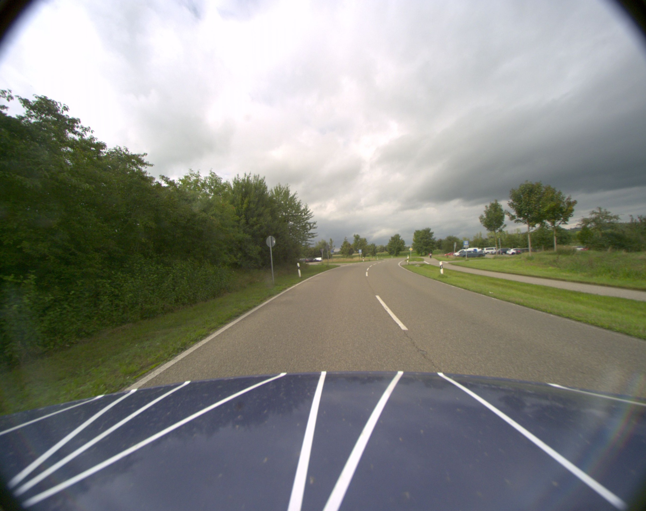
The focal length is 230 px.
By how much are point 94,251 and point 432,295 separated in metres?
10.7

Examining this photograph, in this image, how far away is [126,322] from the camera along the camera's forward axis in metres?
5.71

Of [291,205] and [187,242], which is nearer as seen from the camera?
[187,242]

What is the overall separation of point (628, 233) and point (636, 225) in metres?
9.63

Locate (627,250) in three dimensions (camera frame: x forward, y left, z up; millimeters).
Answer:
(26163, -35014, 815)

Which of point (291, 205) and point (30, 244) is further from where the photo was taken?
point (291, 205)

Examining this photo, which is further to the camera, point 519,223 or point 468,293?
point 519,223

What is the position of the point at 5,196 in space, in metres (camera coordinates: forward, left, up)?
(4.51, 6.34, 1.22)

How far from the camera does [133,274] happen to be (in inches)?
252

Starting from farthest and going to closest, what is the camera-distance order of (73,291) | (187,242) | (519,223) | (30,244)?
1. (519,223)
2. (187,242)
3. (73,291)
4. (30,244)

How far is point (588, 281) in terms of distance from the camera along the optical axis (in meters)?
11.5

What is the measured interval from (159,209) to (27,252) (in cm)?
308

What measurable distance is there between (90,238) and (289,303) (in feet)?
18.1

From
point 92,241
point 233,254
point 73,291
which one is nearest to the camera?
point 92,241

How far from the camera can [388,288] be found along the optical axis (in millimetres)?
11130

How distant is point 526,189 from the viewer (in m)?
20.2

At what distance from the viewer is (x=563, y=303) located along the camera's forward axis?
24.5 ft

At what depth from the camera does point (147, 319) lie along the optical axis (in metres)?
6.18

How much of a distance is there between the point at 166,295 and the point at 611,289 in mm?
17582

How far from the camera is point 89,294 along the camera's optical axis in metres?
5.21

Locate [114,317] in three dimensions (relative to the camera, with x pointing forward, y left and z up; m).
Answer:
(5.74, 5.31, -1.51)

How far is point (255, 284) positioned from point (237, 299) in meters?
3.99

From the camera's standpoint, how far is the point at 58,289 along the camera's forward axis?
191 inches
